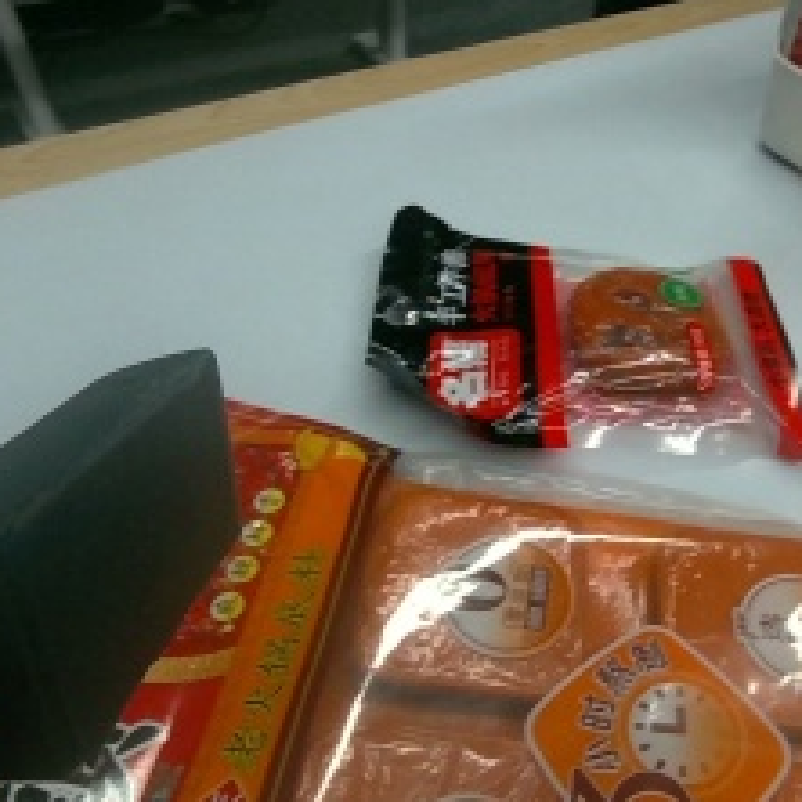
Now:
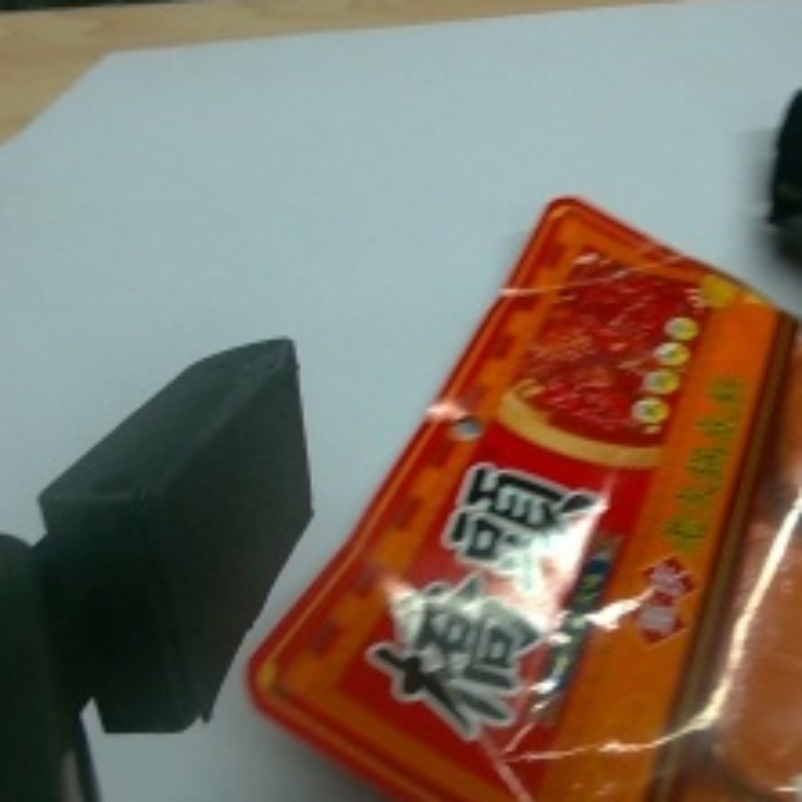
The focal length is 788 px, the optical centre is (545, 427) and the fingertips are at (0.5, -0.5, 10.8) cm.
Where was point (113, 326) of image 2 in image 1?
out of view
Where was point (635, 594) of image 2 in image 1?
out of view
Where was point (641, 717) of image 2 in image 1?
out of view
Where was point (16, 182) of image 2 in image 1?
out of view
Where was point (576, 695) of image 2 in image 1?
out of view
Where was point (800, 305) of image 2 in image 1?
[409, 439]
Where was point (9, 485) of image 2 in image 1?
out of view
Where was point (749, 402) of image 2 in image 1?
[326, 576]
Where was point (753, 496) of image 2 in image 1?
[317, 688]
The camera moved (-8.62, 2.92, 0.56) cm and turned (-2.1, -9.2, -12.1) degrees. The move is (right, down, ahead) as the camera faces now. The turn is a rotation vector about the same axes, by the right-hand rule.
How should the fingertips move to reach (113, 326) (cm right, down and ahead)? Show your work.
In image 1: out of view, so can't triangulate
Estimated depth ≈ 22.1 cm
Right of the camera = (x − centre x) × depth ÷ focal length = (113 − 545) × 22.1 ÷ 788 = -12.1 cm
Down from the camera = (y − centre y) × depth ÷ focal length = (326 − 427) × 22.1 ÷ 788 = -2.8 cm
Offset = (right, down, depth) − fingertips = (-12.1, -2.8, 22.1) − (0.5, -0.5, 10.8) = (-12.6, -2.3, 11.3) cm
Would the fingertips close on that exact spot? no
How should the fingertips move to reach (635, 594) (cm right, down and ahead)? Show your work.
In image 1: out of view, so can't triangulate
Estimated depth ≈ 17.8 cm
Right of the camera = (x − centre x) × depth ÷ focal length = (635 − 545) × 17.8 ÷ 788 = 2.0 cm
Down from the camera = (y − centre y) × depth ÷ focal length = (594 − 427) × 17.8 ÷ 788 = 3.8 cm
Offset = (right, down, depth) − fingertips = (2.0, 3.8, 17.8) − (0.5, -0.5, 10.8) = (1.5, 4.3, 7.0) cm
Would the fingertips close on that exact spot? no
